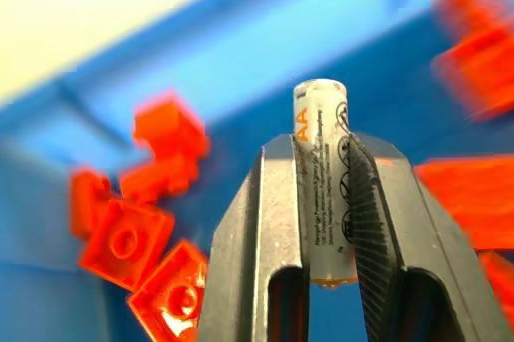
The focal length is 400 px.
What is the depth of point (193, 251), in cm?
15.2
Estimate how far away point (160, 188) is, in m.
0.170
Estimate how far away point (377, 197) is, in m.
0.069
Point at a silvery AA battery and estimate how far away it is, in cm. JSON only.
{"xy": [322, 130], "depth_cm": 9.6}
